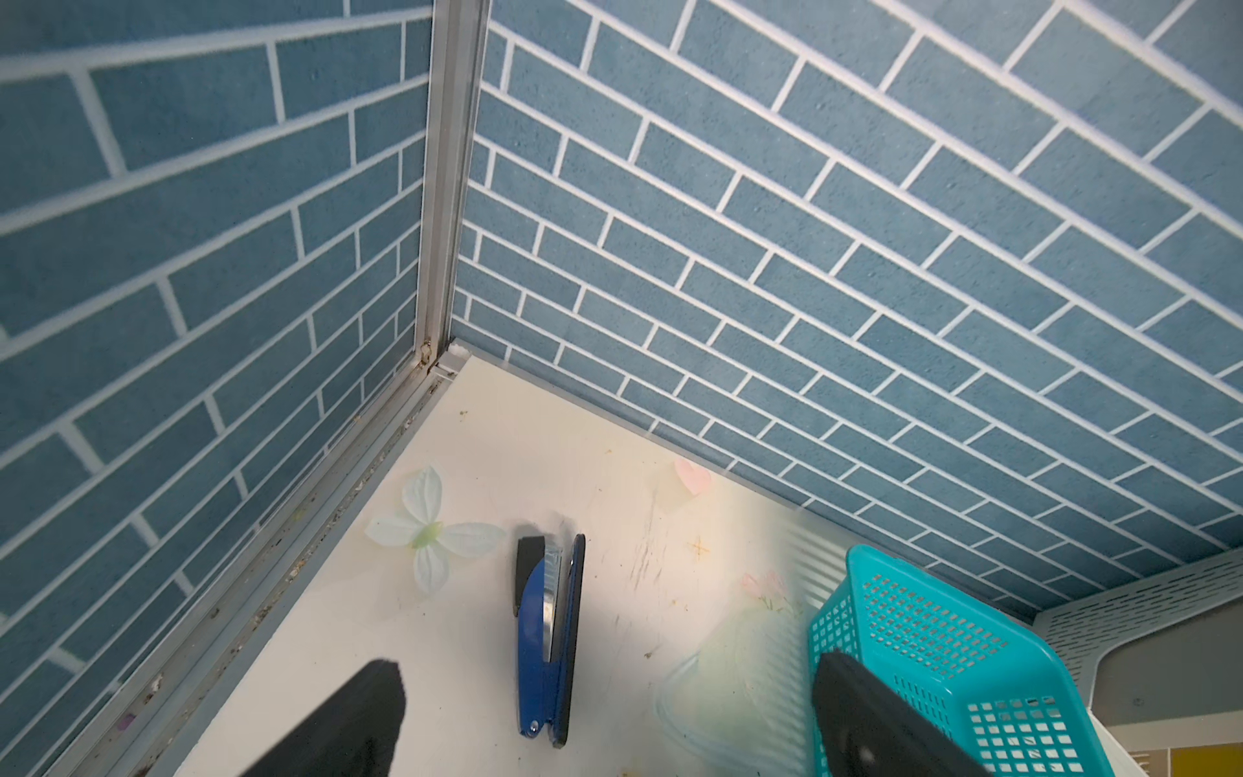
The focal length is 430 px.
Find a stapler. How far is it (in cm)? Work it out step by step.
Pixel: (546, 594)
Edges: (518, 636), (576, 641)
Apparent size = sqrt((576 - 518)^2 + (641 - 636)^2) = 58 px
True size: about 4.7 cm
Distance = focal length * true size / apparent size = 430 * 4.7 / 58 = 34.8 cm
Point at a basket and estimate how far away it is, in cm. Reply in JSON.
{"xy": [968, 667], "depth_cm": 47.5}
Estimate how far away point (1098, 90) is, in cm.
29.9
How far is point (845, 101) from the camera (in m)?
0.338
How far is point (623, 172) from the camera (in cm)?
41.0
